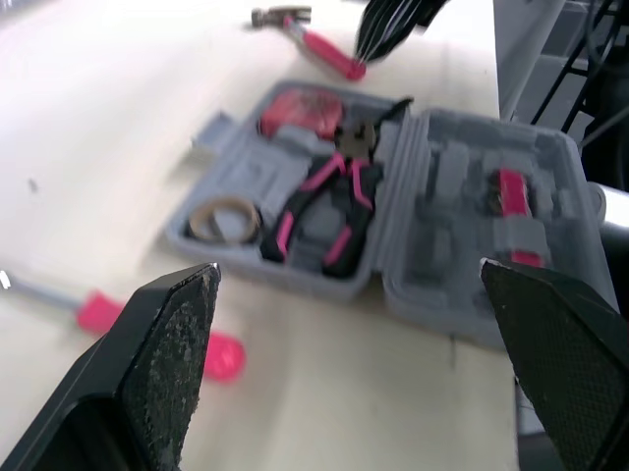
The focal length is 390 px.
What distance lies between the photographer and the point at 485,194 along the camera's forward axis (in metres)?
0.256

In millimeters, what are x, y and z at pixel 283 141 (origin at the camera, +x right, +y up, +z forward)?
(-26, 72, 287)

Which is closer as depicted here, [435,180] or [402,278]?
[402,278]

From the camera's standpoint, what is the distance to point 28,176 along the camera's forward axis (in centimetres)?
26.6

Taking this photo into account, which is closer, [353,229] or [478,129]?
[353,229]

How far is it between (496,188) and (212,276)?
8.66 inches

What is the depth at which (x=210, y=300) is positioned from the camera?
0.099 metres

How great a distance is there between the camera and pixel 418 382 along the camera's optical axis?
18.1 centimetres

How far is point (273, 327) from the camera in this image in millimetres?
195

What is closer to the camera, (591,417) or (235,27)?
(591,417)

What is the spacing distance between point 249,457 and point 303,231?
120 mm

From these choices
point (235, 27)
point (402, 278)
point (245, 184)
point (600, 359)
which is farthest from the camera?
point (235, 27)

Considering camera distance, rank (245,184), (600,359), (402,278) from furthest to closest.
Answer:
1. (245,184)
2. (402,278)
3. (600,359)

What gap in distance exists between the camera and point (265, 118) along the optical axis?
296 mm

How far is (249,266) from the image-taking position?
0.703 feet

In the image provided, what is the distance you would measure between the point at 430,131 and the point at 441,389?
20.1 cm

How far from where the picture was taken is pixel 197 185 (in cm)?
24.7

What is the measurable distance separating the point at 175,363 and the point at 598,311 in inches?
3.00

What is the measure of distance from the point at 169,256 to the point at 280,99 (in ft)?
0.537

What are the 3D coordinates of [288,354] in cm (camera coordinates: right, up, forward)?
(-1.5, -5.6, 18.6)

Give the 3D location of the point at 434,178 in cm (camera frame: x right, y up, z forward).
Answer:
(8.0, 4.2, 26.7)

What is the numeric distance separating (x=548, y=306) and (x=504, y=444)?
12.3 cm

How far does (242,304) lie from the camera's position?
20.3cm
